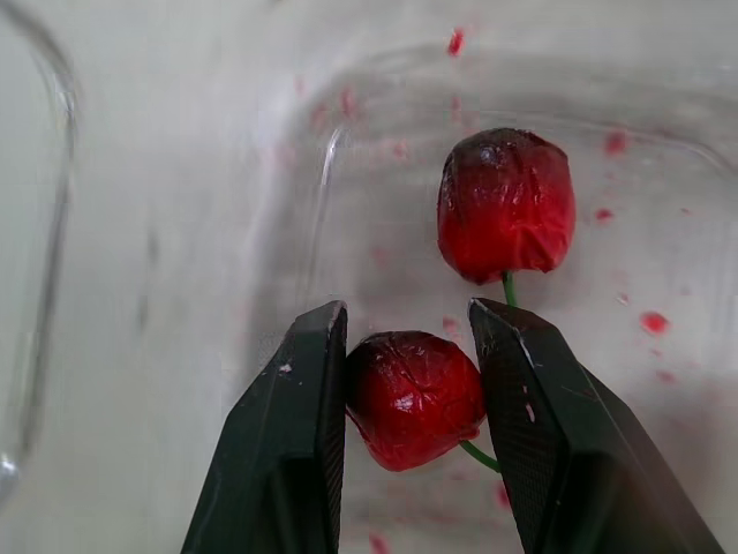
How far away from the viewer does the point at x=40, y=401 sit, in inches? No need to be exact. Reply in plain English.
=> Depth: 4 inches.
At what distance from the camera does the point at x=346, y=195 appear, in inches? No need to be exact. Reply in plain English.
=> 4 inches, roughly.
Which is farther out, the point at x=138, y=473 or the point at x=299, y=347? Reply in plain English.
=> I'd go with the point at x=138, y=473.
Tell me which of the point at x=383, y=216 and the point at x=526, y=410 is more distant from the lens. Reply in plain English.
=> The point at x=383, y=216 sits farther back.
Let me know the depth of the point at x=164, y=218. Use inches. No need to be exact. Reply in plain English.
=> 4 inches.
